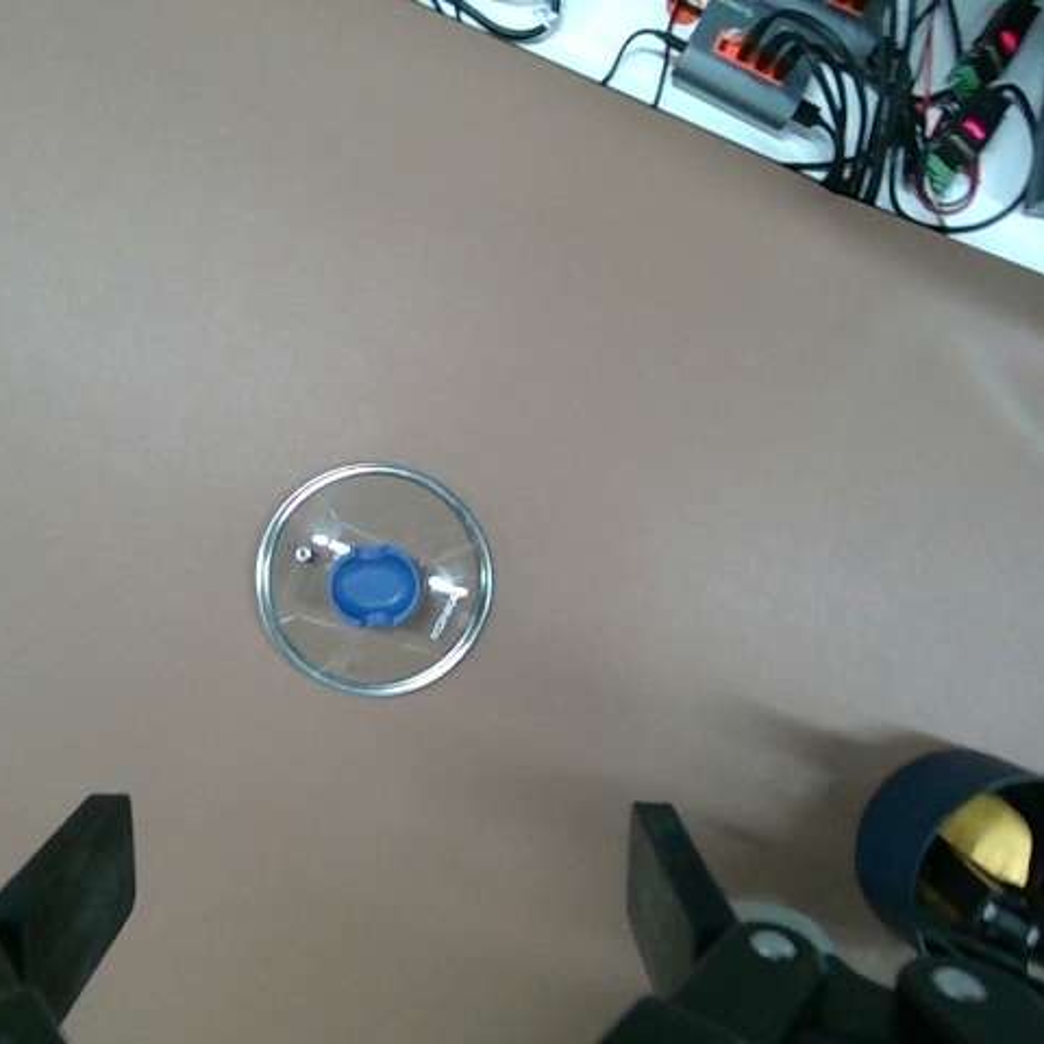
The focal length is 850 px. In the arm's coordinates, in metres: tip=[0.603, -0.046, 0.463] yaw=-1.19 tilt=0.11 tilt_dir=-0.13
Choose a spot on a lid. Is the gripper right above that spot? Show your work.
Lid: pixel (375, 581)
Where the gripper would land: (389, 628)
Error right in the image ≈ -0.009 m
Error up in the image ≈ 0.032 m
Image right, in the arm's axes = (cos(yaw), sin(yaw)) = (cos(-1.19), sin(-1.19)) = (0.372, -0.928)
Image up, in the arm's axes = (-sin(yaw), cos(yaw)) = (0.928, 0.372)
Move = error right × image right + error up × image up = -0.009 × (0.372, -0.928) + 0.032 × (0.928, 0.372) = (0.026, 0.020) m
Target = tip + move = (0.603, -0.046) + (0.026, 0.020) = (0.629, -0.026) m
Length of the move = √(0.026² + 0.020²) = 0.033 m
Lined up (within 0.02 m)? 0.033 ≥ 0.02, so no
